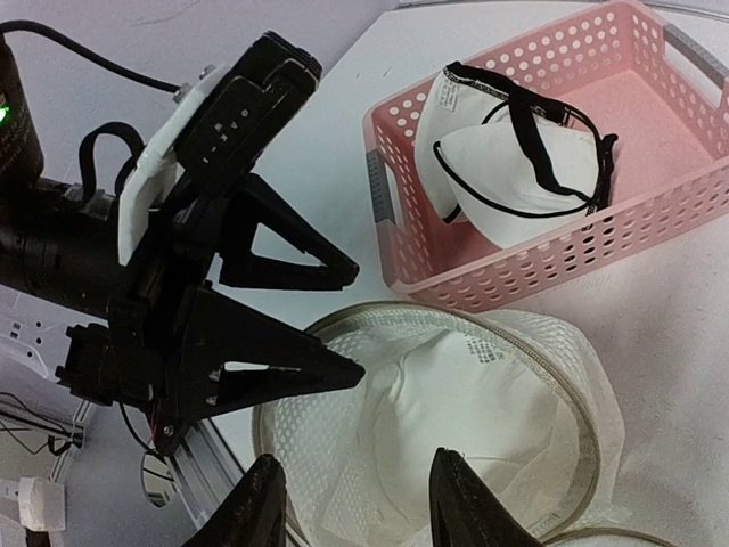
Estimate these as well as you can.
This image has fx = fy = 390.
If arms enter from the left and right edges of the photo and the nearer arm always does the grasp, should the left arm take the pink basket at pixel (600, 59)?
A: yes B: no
B: no
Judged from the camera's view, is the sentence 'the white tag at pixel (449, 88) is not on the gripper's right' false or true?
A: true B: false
B: false
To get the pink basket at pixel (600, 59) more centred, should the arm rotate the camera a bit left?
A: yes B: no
B: no
